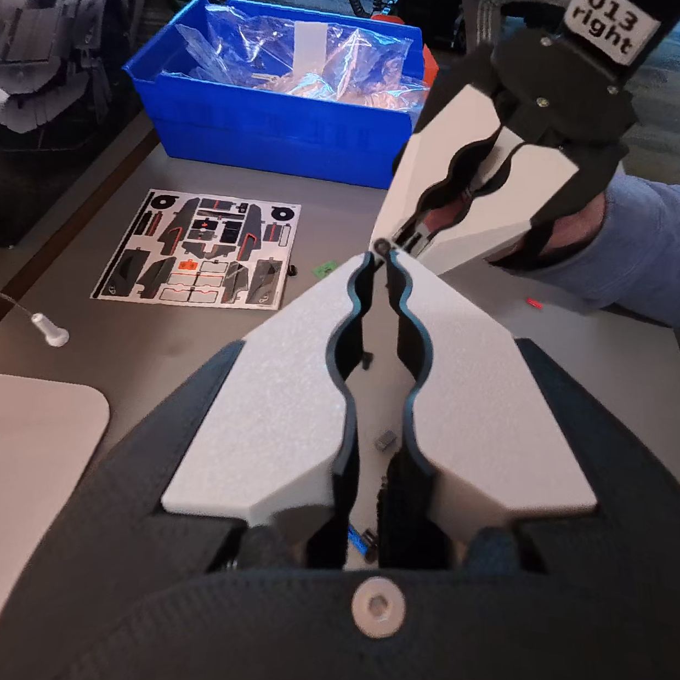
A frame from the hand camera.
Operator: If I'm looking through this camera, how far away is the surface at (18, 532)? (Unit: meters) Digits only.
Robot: 0.299
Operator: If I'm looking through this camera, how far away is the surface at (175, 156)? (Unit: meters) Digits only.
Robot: 0.512
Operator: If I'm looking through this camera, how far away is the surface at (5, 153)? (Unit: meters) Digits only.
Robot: 0.395
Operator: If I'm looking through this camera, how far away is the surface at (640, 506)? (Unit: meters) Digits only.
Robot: 0.062
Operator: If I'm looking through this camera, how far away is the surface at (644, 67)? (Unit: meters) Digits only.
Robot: 2.397
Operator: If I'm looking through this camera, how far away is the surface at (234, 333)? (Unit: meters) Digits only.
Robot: 0.384
